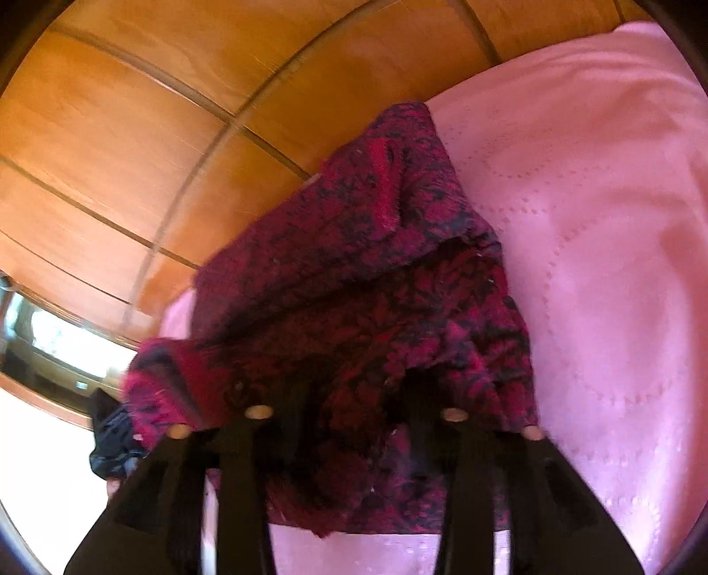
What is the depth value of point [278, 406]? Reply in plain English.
3.3 inches or so.
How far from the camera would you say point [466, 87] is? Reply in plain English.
I'd say 8.9 inches.
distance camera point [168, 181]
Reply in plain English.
The camera is 16.2 inches from point [168, 181].
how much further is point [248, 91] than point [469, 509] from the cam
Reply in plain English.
Roughly 10.4 inches farther from the camera.
